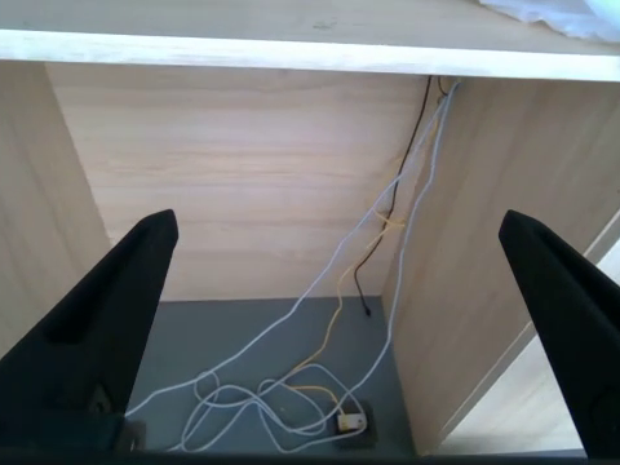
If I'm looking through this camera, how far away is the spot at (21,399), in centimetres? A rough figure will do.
roughly 7 centimetres
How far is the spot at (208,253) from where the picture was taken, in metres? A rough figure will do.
roughly 1.09 metres
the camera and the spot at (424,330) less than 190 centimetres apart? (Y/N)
Y
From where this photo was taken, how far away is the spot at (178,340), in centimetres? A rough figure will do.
roughly 114 centimetres
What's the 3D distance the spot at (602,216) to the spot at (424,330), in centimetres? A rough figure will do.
roughly 54 centimetres
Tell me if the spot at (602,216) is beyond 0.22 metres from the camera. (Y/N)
Y
